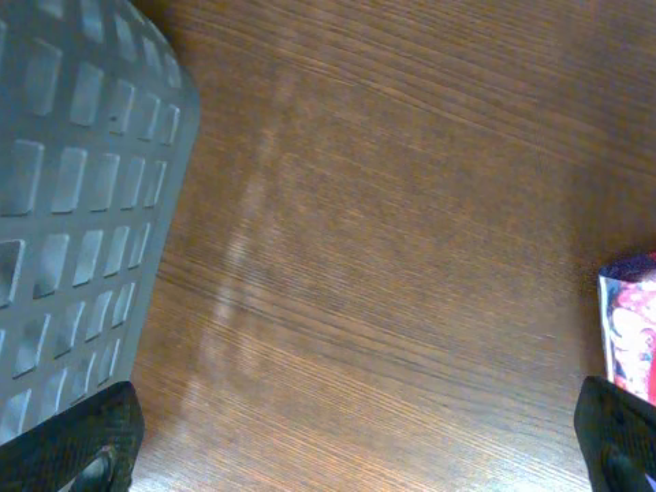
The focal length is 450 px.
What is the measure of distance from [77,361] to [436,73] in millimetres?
257

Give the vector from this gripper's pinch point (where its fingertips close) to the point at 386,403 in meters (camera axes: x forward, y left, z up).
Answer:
(0.193, -0.032, -0.069)

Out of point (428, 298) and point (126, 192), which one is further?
point (428, 298)

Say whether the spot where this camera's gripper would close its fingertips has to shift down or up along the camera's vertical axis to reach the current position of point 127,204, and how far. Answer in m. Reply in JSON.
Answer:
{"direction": "up", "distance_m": 0.055}

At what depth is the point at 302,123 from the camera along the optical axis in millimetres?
288

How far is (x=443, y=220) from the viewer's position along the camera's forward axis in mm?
271

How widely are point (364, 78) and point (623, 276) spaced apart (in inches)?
7.32

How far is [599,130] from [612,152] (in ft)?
0.049

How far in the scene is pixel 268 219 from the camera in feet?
0.976

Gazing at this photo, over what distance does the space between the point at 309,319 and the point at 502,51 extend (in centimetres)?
20.5

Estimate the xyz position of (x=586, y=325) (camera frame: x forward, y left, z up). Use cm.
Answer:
(25.6, -15.7, -4.8)

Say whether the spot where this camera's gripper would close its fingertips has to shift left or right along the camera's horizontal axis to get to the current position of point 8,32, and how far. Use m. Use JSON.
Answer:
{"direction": "left", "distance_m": 0.105}

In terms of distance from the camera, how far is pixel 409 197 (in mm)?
275

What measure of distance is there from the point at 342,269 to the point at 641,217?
18.2cm

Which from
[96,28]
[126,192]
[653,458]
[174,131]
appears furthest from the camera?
[174,131]

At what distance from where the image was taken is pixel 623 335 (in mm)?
206

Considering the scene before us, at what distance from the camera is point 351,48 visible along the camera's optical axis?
0.277 m

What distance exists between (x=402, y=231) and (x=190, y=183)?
147 mm

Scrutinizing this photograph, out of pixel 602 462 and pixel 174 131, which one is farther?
pixel 174 131

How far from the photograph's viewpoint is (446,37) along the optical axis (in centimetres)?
26.3

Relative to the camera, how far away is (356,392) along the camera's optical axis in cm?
29.2

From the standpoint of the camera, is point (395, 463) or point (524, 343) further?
point (395, 463)

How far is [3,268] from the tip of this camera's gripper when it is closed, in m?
0.147

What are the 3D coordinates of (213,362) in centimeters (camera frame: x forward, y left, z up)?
(31.4, 7.8, -8.1)

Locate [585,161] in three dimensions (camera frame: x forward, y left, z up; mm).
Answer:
(250, -152, 50)

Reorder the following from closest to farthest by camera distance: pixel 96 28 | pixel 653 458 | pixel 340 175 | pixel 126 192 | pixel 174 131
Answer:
pixel 653 458 → pixel 96 28 → pixel 126 192 → pixel 174 131 → pixel 340 175

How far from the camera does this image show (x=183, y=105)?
0.269m
